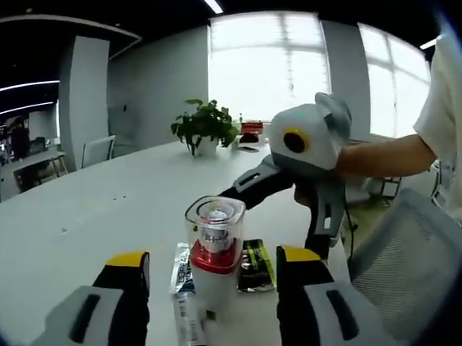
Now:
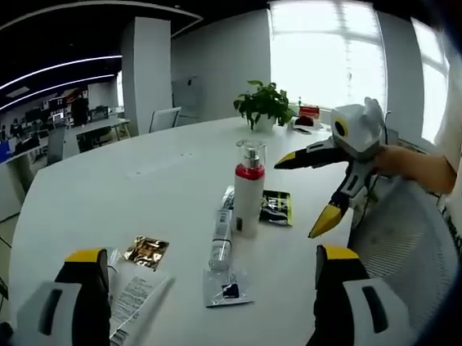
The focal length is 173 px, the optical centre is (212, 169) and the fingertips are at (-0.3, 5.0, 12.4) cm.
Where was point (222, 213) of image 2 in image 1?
[179, 300]
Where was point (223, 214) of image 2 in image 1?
[182, 303]
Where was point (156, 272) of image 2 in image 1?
out of view
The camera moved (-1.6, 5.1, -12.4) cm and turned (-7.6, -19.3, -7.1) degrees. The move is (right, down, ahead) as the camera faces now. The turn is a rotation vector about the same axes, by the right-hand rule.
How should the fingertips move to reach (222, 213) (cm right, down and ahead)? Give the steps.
Same point in image 1: (179, 300)
Lens distortion: too large to triangulate
Estimated depth ≈ 31.1 cm
Right of the camera ≈ 1.7 cm
Down from the camera ≈ 8.1 cm
Offset = (right, down, depth) - fingertips = (1.7, 8.1, 31.1) - (-0.3, 5.0, 12.4) = (2.0, 3.1, 18.7) cm
If I closed now, would that point be between the fingertips? no
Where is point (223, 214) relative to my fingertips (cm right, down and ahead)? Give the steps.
Same point in image 1: (182, 303)
Lens distortion: too large to triangulate
Estimated depth ≈ 30.5 cm
Right of the camera ≈ 2.0 cm
Down from the camera ≈ 8.2 cm
Offset = (right, down, depth) - fingertips = (2.0, 8.2, 30.5) - (-0.3, 5.0, 12.4) = (2.3, 3.2, 18.1) cm
If I closed now, would that point be between the fingertips? no
